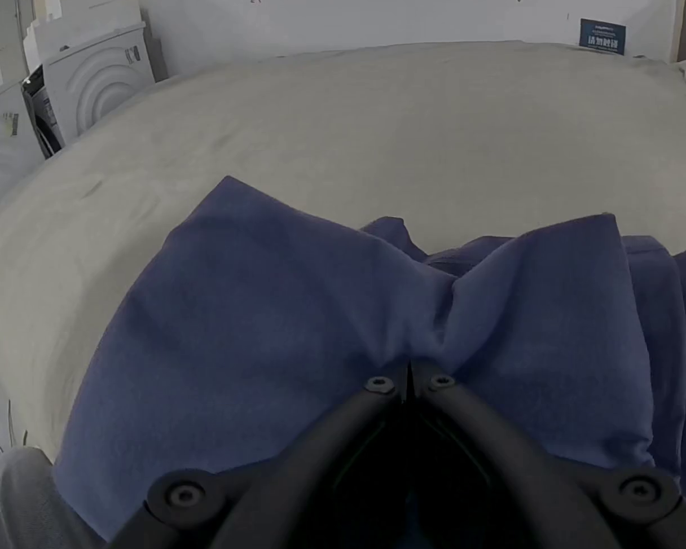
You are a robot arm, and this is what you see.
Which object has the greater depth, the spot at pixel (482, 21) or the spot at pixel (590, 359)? The spot at pixel (482, 21).
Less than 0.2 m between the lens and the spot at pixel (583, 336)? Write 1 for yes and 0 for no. 1
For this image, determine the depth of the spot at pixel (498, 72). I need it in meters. 0.402 m.
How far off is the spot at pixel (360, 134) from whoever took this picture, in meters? 0.292 m.
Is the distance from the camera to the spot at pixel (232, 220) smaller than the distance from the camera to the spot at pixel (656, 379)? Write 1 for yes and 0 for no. 0
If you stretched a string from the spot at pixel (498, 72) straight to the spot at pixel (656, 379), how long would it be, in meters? 0.512 m.
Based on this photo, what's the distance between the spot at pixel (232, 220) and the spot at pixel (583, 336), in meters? 0.138 m.
